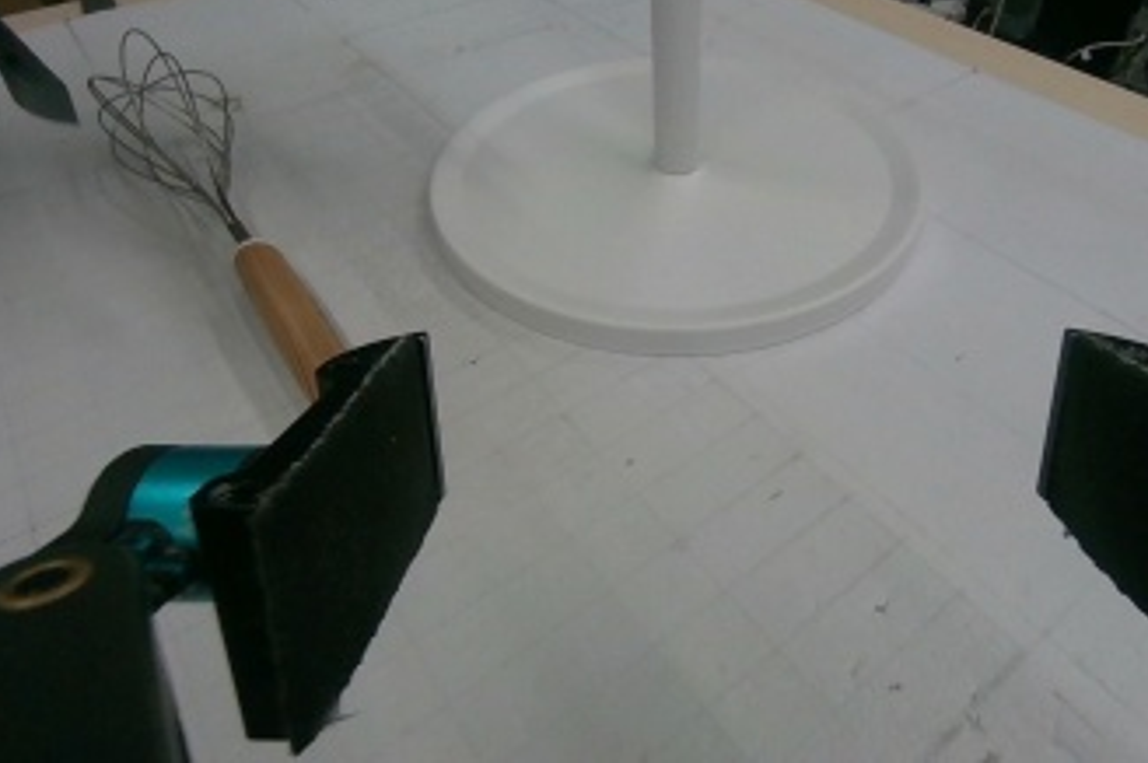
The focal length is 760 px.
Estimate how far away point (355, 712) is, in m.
0.179
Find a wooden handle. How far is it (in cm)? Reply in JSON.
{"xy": [309, 337], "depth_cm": 23.8}
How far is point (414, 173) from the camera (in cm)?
34.3
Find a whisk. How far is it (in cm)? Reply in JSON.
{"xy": [162, 103], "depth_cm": 39.2}
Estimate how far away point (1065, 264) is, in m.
0.294
